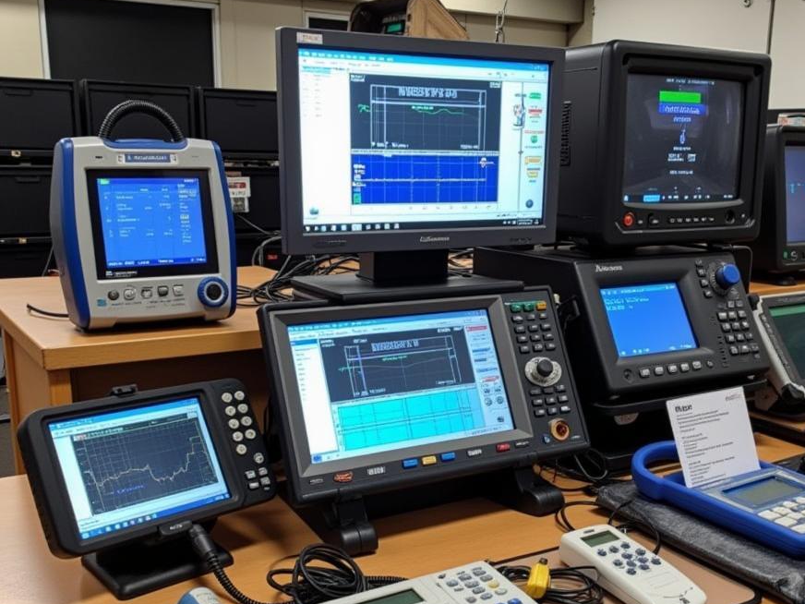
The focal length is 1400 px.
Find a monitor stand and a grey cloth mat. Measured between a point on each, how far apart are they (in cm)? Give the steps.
Monitor stand: at (362, 511), depth ≈ 157.4 cm
Grey cloth mat: at (768, 561), depth ≈ 151.2 cm
Gap in the image plane ≈ 44.4 cm
Depth gap = 157.4 - 151.2 = 6.2 cm
Straight-line distance = √(gap in the image plane² + depth gap²) = √(44.4² + 6.2²) = 44.8 cm
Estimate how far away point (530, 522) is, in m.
1.664
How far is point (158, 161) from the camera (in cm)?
157.8
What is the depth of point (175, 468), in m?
1.509
